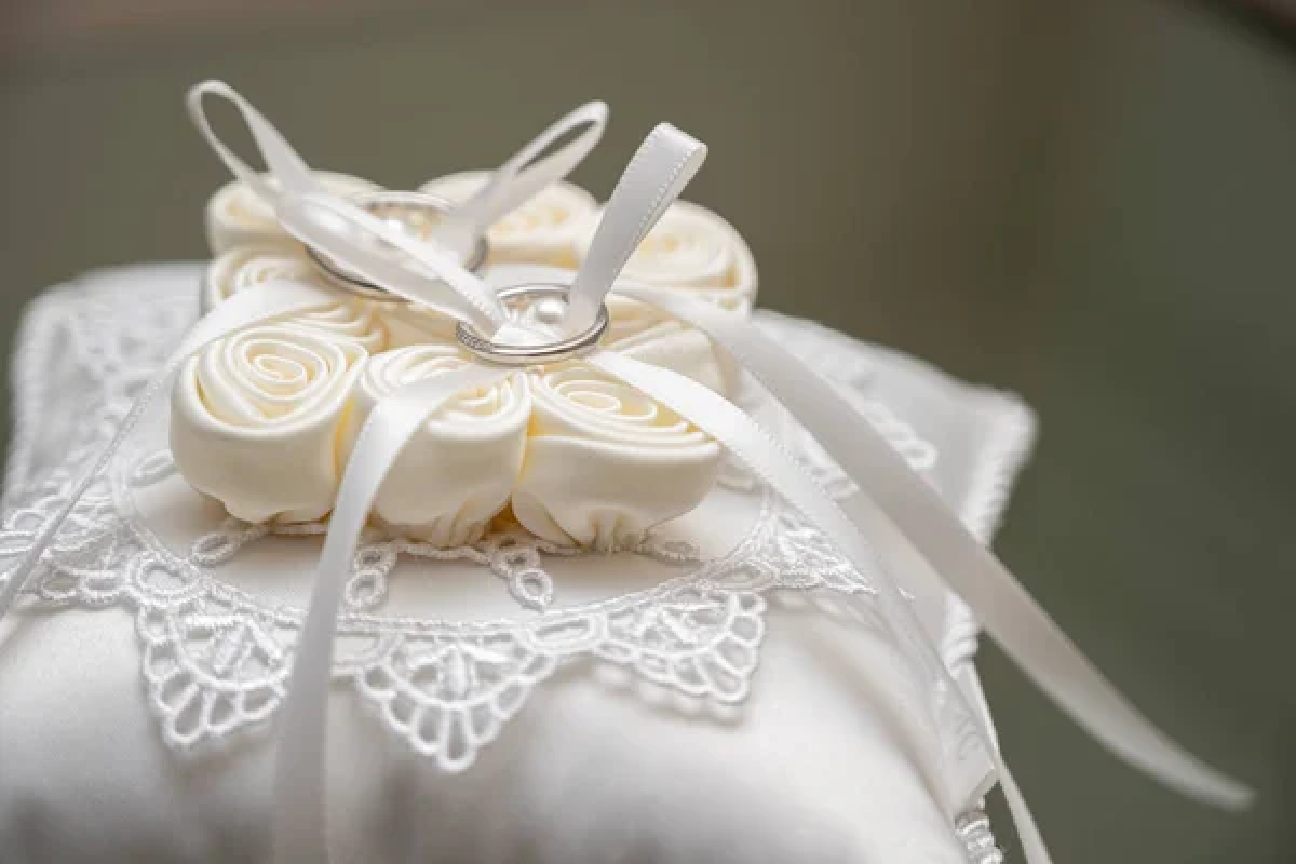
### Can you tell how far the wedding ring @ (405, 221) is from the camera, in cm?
31.1 cm

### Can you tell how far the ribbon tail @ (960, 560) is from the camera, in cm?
27.6 cm

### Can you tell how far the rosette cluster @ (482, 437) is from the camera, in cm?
25.5 cm

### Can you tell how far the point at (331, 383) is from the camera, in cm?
26.5 cm

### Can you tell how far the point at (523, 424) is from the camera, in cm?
25.9 cm

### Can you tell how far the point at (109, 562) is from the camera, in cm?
26.8 cm

